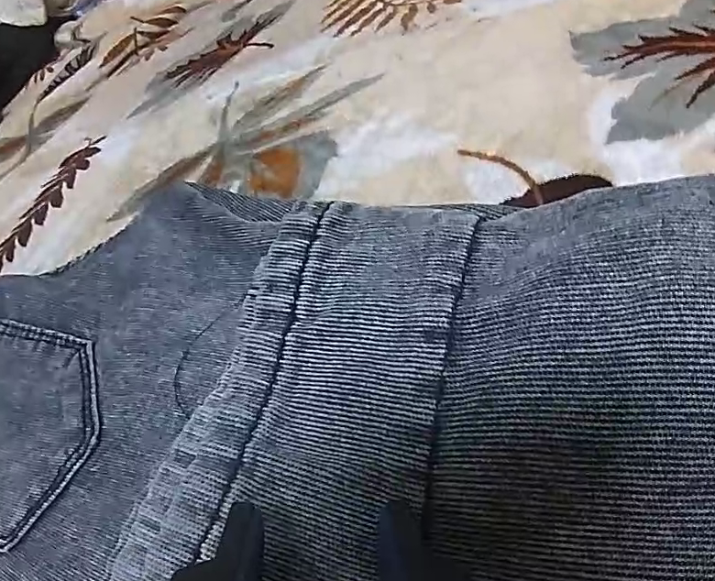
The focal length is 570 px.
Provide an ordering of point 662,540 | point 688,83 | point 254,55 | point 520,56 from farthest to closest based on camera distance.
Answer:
point 254,55
point 520,56
point 688,83
point 662,540

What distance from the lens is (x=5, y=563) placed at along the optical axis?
0.156m

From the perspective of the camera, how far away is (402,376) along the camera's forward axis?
0.128 meters

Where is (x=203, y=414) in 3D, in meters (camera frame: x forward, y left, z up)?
(0.157, 0.045, -0.036)

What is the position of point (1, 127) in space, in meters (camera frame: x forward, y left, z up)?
(0.724, 0.541, 0.274)

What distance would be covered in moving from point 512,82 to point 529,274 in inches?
5.55

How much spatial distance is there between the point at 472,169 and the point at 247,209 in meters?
0.088

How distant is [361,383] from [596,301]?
5.8cm

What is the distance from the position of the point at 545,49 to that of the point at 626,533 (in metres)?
0.223

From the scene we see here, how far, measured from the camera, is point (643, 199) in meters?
0.124

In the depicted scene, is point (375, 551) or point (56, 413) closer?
point (375, 551)

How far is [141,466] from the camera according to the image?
0.163 metres

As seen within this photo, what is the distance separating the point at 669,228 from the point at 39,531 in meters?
0.213

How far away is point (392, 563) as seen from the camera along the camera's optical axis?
9.0 cm

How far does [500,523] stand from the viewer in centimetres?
10.0

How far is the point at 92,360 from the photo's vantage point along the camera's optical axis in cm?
20.8

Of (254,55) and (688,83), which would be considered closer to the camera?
(688,83)

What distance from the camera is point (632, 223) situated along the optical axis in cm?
12.0

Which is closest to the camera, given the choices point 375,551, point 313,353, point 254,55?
point 375,551

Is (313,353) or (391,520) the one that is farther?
(313,353)

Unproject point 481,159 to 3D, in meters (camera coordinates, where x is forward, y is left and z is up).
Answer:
(0.209, -0.048, 0.051)

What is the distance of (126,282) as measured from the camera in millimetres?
233

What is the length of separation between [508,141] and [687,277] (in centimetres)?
11.8
